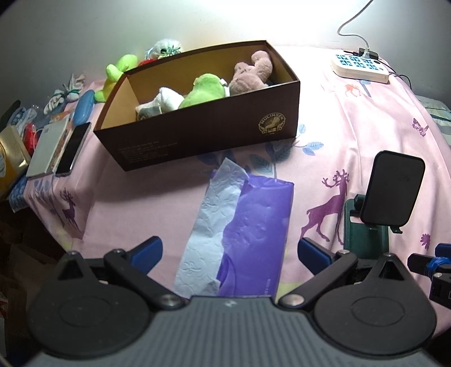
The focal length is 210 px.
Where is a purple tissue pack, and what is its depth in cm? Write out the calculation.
Pixel: (254, 238)
Edge pixels: (223, 233), (285, 243)
Apparent size = sqrt((285 - 223)**2 + (243 - 233)**2) = 63 px
True size ~ 6.4 cm
Depth = focal length * true size / apparent size = 210 * 6.4 / 63 = 21.3 cm
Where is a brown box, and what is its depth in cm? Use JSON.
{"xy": [263, 115], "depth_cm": 30.0}
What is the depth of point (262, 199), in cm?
22.5
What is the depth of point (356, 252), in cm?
23.4
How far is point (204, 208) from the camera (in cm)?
21.9
